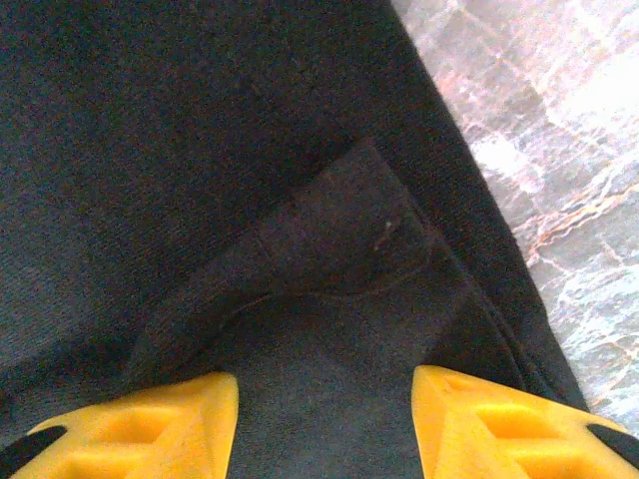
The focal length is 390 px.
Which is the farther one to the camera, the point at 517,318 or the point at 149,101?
the point at 517,318

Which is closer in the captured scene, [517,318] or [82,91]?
[82,91]

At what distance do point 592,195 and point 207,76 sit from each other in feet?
0.23

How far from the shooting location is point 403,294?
0.264 ft

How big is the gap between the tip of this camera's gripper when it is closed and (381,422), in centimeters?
1.8

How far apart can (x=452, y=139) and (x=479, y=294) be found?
34 millimetres

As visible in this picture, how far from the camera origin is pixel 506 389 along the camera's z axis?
0.249 feet

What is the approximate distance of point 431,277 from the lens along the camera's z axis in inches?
3.11

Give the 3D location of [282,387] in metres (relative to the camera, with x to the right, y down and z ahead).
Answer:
(-0.010, 0.035, 0.089)

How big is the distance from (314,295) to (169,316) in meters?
0.03

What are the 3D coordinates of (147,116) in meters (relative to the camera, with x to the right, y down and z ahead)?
(-0.029, -0.020, 0.063)

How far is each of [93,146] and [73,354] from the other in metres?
0.05

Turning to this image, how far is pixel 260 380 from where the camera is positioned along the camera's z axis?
0.289 feet

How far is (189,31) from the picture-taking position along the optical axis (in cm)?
5.7

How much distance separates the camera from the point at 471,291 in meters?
0.08

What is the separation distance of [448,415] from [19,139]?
8.6 cm

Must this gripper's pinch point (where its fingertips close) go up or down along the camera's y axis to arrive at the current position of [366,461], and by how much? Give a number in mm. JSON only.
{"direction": "down", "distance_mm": 25}

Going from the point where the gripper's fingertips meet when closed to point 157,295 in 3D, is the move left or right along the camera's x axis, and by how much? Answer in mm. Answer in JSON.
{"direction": "left", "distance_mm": 34}

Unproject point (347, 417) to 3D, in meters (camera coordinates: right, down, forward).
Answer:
(0.006, 0.044, 0.095)

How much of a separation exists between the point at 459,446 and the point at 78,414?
0.07m

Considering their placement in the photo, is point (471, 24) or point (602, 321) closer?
point (471, 24)

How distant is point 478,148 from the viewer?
6.6 cm

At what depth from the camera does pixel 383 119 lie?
0.06 metres

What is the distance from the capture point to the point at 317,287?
0.08m

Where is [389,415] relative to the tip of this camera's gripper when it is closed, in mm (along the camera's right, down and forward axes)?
(16, 9, 2)
